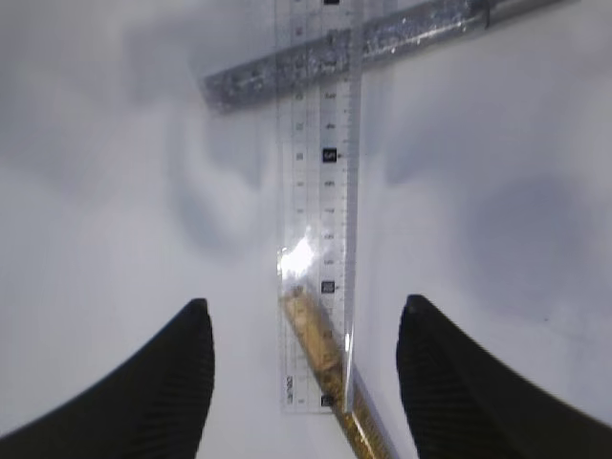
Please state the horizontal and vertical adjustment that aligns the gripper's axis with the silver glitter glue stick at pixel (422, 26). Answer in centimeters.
4.2cm right; 6.4cm up
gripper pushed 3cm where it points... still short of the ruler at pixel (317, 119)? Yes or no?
Yes
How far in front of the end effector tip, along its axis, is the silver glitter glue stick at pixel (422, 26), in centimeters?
7.1cm
